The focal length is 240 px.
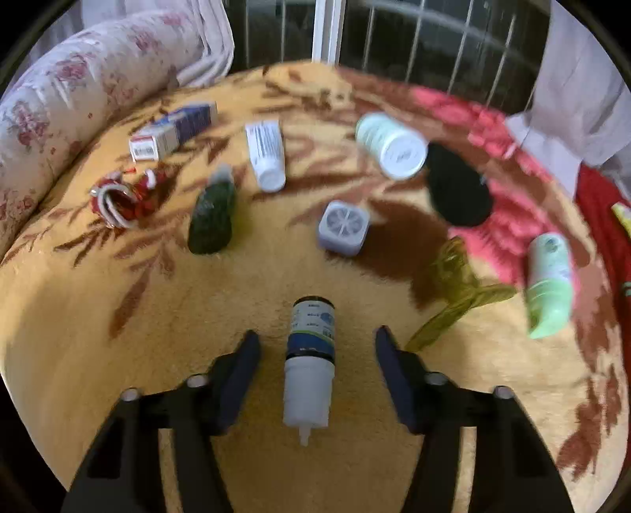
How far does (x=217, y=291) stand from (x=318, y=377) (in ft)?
0.269

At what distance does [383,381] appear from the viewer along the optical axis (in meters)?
0.118

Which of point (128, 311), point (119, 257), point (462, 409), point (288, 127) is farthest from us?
point (288, 127)

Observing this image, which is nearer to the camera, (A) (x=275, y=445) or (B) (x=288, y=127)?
(A) (x=275, y=445)

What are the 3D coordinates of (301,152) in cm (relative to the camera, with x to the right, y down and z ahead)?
(-1.6, -11.7, 21.3)

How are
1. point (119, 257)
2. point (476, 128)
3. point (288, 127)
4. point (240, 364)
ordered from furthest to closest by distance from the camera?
1. point (476, 128)
2. point (288, 127)
3. point (119, 257)
4. point (240, 364)

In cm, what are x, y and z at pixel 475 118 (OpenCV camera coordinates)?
(30.1, -29.8, 32.0)

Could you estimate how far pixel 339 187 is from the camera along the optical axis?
191mm

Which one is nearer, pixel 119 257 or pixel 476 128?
pixel 119 257

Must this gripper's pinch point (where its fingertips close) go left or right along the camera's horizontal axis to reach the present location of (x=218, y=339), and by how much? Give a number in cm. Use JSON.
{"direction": "left", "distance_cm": 5.4}

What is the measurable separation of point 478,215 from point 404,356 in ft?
0.458

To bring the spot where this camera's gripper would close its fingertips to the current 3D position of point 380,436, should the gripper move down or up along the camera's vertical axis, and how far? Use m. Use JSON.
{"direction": "down", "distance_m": 0.046}

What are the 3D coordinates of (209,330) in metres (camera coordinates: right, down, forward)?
(-0.059, 0.031, 0.120)

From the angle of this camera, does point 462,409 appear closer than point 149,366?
Yes

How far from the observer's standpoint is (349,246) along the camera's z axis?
152 mm

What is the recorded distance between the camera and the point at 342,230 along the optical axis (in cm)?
15.4

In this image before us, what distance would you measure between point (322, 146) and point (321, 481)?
0.870 ft

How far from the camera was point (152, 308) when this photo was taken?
0.390ft

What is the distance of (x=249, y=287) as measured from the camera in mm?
143

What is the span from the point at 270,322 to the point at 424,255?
0.117 m

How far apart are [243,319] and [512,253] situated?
0.230m

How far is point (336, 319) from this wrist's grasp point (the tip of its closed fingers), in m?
0.016

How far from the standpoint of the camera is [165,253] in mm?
150

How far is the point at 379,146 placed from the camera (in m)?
0.179

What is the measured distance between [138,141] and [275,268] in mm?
217

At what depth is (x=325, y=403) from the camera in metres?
0.090

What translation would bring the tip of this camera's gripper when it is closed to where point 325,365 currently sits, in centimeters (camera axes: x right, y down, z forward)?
(0.2, 0.3, -3.1)
